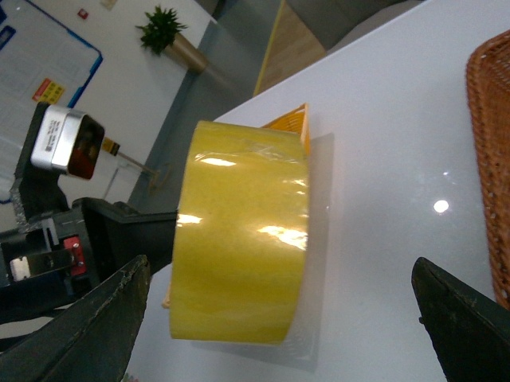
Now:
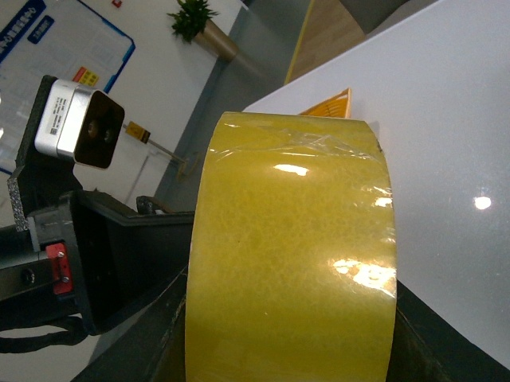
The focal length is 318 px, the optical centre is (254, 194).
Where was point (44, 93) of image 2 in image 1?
moved
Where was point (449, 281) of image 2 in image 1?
[391, 272]
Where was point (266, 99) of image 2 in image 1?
[233, 112]
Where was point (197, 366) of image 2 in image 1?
moved
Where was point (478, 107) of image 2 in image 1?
[414, 120]
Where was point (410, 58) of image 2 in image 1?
[359, 76]
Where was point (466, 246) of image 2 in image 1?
[405, 241]
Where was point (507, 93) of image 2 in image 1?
[435, 108]
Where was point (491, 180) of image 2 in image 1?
[424, 183]
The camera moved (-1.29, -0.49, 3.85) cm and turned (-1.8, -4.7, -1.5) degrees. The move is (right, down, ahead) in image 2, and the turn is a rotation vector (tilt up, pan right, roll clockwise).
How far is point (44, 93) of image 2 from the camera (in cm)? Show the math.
Same point in image 1: it moved, so can't triangulate
Depth by eye ≈ 15.2 cm
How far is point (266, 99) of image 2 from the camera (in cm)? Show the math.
Same point in image 1: (233, 112)
Lens distortion: small
Corrected for the turn = (233, 112) rotated by (1.8, 4.7, 1.5) degrees = (261, 101)
Parallax in x = 261 − 266 = -5 px, too small to triangulate
Depth by eye ≈ 92.5 cm
